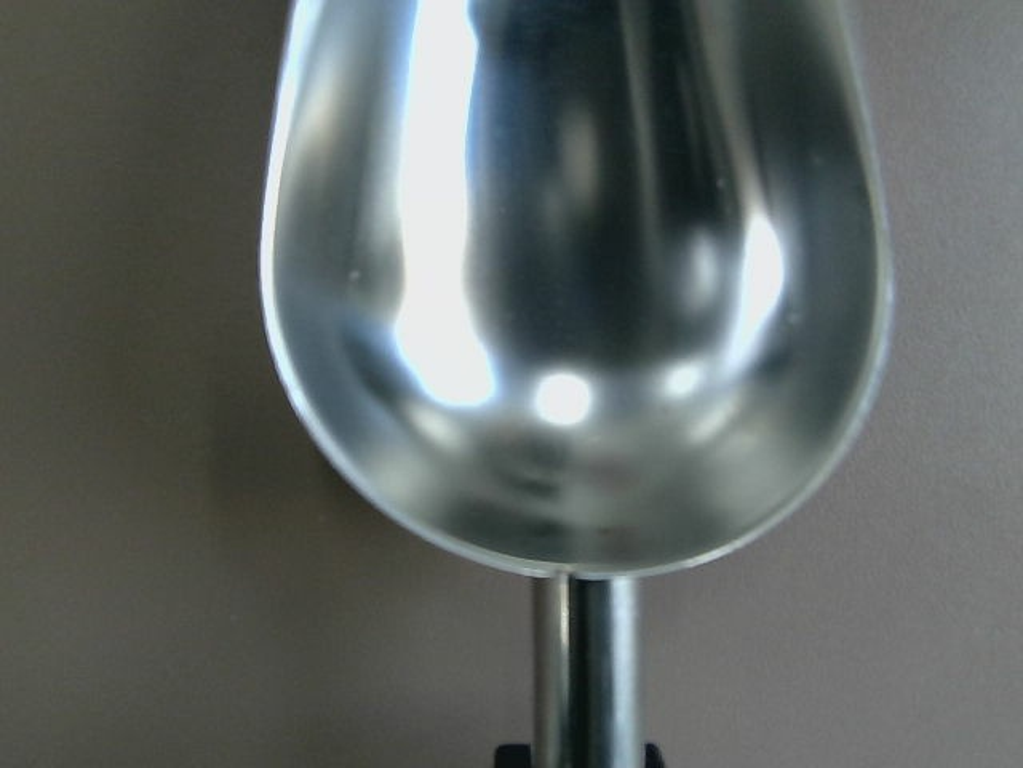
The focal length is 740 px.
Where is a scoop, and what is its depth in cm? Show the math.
Pixel: (577, 272)
Endpoints: (283, 383), (876, 383)
Apparent size = 876 - 283 = 593 px
Actual size ≈ 11.7 cm
Distance = focal length * actual size / apparent size = 740 * 11.7 / 593 = 14.6 cm
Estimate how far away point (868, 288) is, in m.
0.149
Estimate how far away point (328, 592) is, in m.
0.168
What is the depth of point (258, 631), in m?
0.169
